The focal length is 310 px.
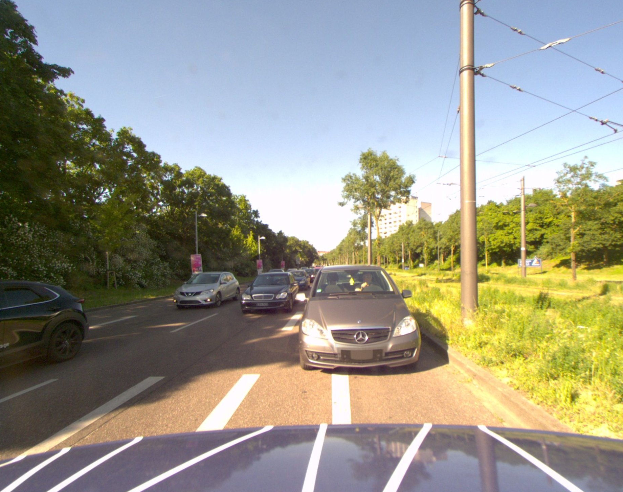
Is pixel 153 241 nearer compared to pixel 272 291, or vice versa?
pixel 272 291

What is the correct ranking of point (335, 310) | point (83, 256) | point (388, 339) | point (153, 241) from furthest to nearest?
point (153, 241)
point (83, 256)
point (335, 310)
point (388, 339)

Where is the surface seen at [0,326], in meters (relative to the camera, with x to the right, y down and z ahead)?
(-4.57, 1.20, 4.67)

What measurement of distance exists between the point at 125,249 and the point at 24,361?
821 inches

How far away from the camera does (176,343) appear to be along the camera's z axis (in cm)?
719

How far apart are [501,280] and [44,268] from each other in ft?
88.5

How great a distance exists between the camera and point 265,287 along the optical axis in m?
12.6

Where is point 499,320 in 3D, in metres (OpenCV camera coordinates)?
(3.93, 1.55, 6.13)

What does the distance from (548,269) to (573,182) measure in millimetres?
25006

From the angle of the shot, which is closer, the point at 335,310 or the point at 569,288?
the point at 335,310

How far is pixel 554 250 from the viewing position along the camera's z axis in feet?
121

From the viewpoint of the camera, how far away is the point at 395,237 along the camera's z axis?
62182 mm

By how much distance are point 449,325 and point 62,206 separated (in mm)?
23539

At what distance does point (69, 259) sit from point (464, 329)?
2062 cm

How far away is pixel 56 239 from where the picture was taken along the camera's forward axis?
1861cm

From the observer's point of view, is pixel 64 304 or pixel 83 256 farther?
pixel 83 256

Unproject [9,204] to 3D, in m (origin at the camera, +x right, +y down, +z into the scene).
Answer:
(-13.12, -1.77, 14.26)

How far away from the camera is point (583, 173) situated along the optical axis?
18.7 metres

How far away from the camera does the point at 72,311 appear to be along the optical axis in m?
5.81

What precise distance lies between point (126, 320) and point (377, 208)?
1429 centimetres

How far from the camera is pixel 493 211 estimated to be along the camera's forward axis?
49.6m

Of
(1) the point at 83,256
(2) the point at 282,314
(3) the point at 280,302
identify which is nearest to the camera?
(3) the point at 280,302

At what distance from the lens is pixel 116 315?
41.1 feet
